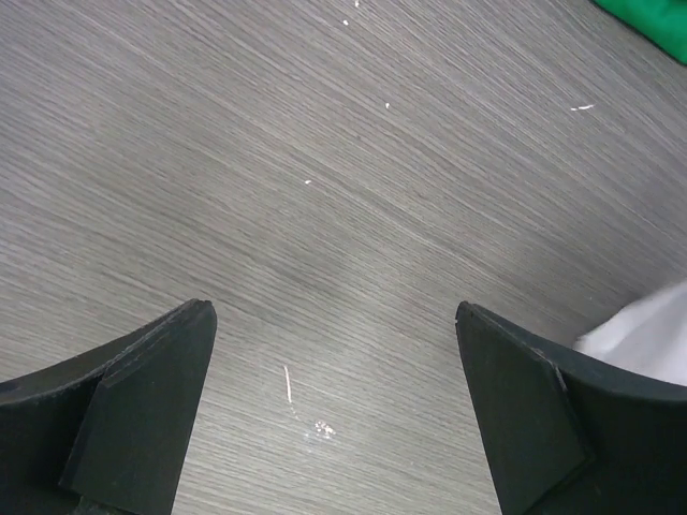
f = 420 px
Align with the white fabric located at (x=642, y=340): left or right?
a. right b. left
a.
